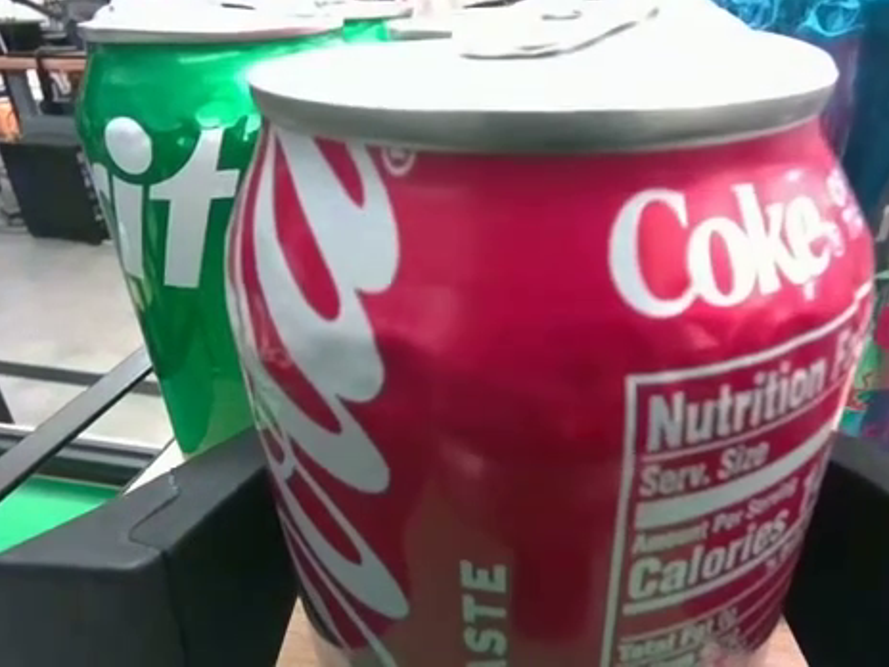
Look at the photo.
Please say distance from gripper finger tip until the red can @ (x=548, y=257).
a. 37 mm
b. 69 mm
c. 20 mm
b
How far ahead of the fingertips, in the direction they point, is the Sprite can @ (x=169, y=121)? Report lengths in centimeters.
2.5 cm.
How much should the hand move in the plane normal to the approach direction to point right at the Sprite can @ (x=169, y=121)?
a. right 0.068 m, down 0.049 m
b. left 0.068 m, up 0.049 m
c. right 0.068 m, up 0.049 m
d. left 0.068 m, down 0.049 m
b
